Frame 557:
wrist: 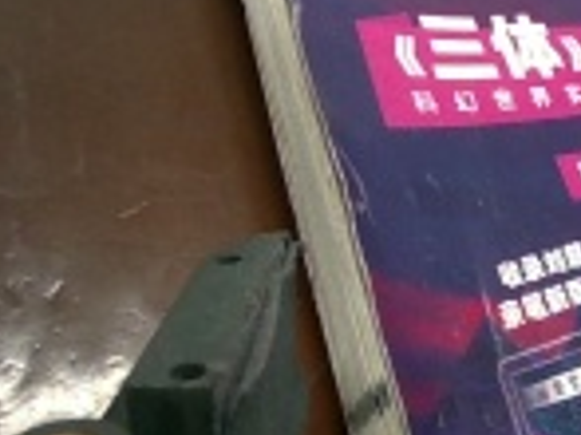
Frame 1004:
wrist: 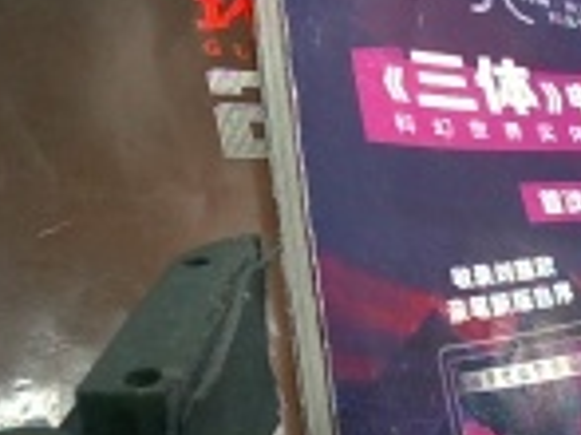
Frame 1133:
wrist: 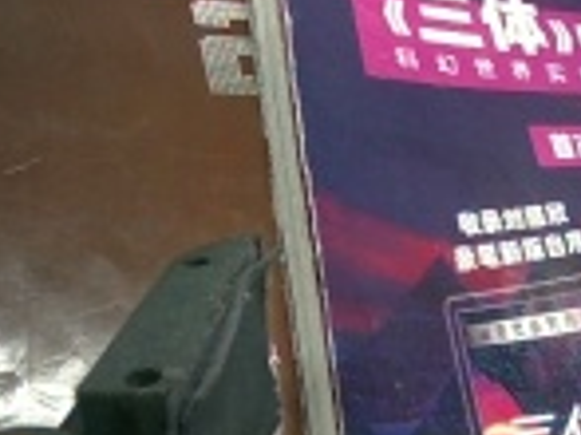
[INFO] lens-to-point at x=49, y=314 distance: 12 centimeters
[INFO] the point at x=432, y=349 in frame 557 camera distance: 13 centimeters
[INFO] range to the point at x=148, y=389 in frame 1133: 7 centimeters
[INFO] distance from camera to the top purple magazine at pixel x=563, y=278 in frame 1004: 17 centimeters
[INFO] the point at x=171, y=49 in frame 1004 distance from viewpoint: 18 centimeters
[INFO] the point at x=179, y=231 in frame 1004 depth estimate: 16 centimeters
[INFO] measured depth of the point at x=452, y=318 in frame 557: 13 centimeters
